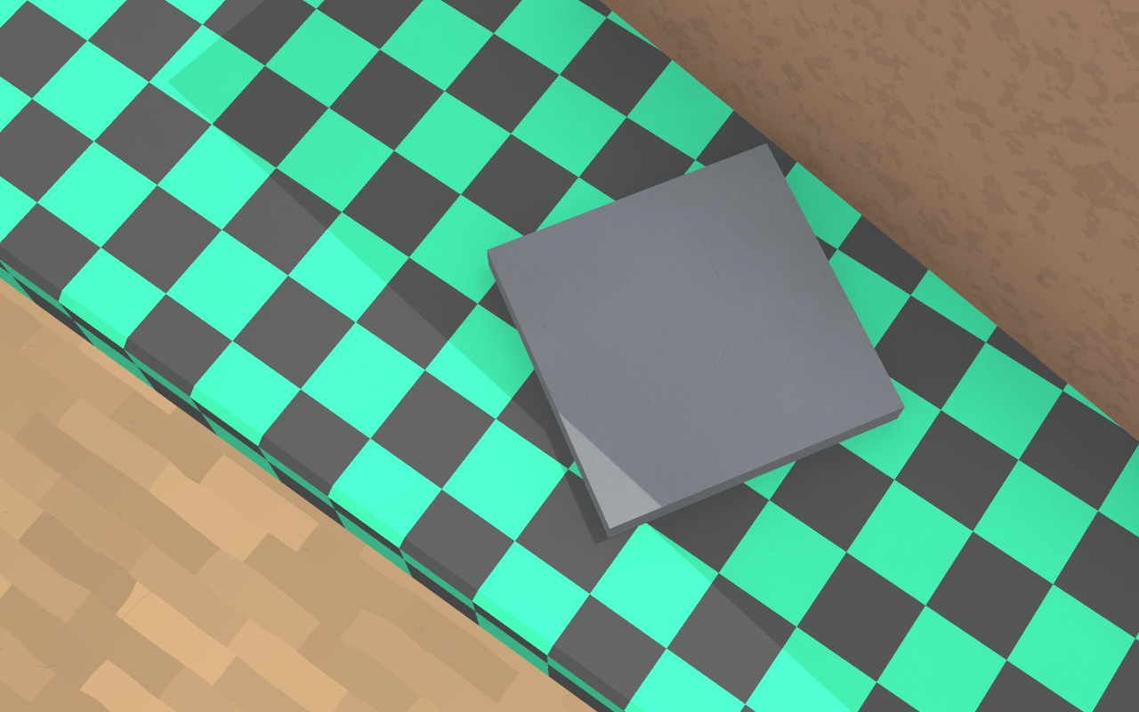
Can you estimate how far point 1135,350 is from the tile at 691,338? Round it. -> 8 cm.
distance camera the tile at 691,338
Round it. -> 30 cm.
please estimate depth for point 309,562
Round it. -> 109 cm.
What distance separates point 821,149 from the camera? Round it. -> 31 cm.
If I'm looking through this camera, how far away is point 900,264? Round it. -> 31 cm.
What's the distance from my viewpoint to point 759,433? Round it. -> 29 cm.
